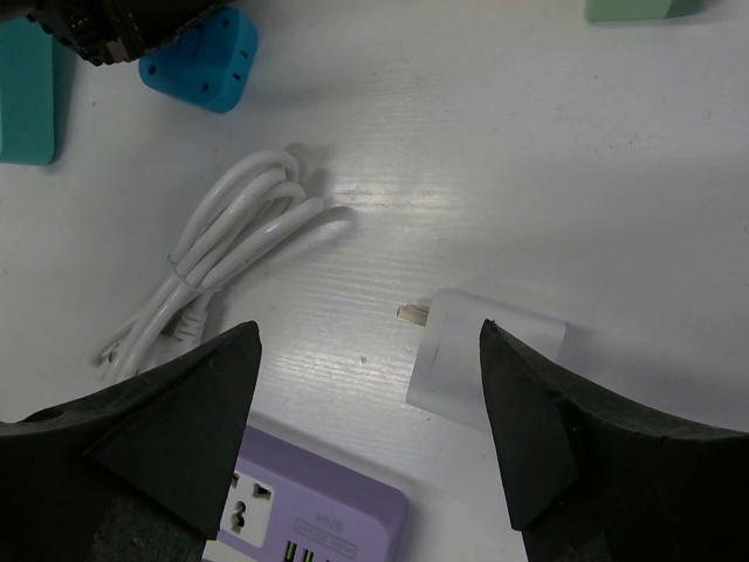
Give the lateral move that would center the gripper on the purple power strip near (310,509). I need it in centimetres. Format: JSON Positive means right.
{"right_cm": -2.9}
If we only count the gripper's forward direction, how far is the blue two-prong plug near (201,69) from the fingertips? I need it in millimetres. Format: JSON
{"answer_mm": 167}
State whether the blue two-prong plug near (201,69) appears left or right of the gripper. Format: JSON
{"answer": "left"}
